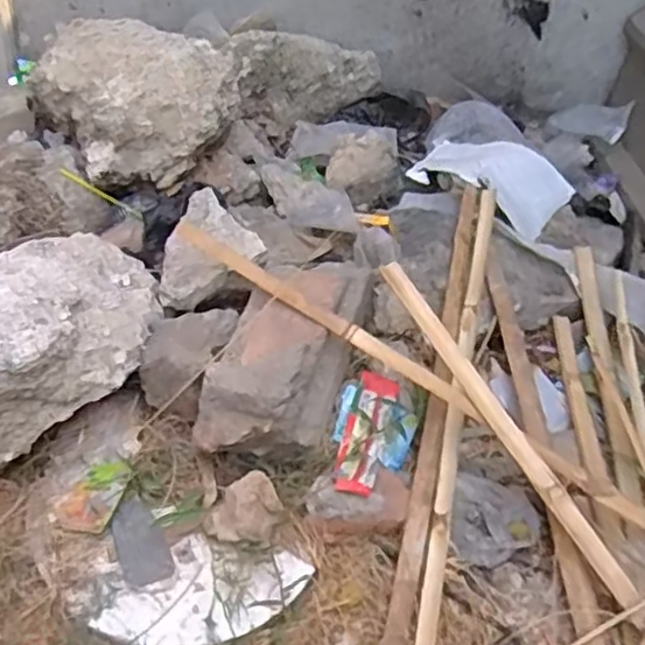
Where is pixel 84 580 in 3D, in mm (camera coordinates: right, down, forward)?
(-283, 301, 873)

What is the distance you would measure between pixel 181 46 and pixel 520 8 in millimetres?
719

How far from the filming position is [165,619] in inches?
33.85

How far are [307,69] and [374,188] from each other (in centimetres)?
32.0

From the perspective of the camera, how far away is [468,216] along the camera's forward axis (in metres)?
1.286

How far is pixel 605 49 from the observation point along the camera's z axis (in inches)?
61.30

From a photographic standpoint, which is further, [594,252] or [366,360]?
[594,252]

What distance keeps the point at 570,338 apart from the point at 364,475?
17.57 inches

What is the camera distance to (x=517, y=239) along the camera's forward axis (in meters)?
1.290

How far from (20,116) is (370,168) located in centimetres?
68.4

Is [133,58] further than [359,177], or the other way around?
[359,177]

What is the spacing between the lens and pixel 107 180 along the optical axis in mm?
1181

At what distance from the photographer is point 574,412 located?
43.94 inches

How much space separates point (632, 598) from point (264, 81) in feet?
3.562

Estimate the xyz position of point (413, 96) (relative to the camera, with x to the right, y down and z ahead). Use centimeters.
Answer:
(18.5, -47.4, 153.0)

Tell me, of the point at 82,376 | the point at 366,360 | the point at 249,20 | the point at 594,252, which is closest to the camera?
the point at 82,376

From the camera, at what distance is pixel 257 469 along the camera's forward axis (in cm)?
96.2

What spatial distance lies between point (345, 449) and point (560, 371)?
36.7 centimetres

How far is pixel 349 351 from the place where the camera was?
108.3cm

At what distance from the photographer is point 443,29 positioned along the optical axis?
4.988 ft

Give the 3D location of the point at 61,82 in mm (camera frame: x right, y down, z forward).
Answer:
(-460, -423, 1218)

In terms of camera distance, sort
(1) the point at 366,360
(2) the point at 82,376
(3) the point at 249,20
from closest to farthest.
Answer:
(2) the point at 82,376
(1) the point at 366,360
(3) the point at 249,20

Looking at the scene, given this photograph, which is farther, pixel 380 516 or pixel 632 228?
pixel 632 228
